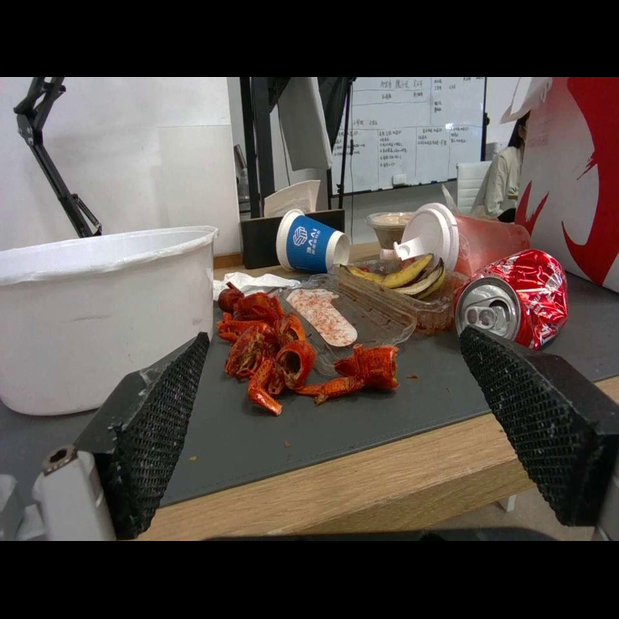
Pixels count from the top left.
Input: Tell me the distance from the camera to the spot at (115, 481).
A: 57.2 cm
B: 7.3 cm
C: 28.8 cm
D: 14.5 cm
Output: B
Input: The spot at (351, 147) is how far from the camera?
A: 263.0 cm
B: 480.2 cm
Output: A
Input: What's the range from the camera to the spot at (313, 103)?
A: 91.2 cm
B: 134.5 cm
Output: B
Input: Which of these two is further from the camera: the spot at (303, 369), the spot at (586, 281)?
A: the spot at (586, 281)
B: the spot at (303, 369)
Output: A
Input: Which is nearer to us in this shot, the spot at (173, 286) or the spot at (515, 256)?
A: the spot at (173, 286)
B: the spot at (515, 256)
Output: A
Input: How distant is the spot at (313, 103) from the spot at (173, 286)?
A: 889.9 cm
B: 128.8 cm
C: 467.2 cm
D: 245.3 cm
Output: B
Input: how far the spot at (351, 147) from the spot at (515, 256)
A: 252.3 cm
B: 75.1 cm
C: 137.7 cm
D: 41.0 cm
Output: A
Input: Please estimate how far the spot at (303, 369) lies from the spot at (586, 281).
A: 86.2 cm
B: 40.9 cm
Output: B
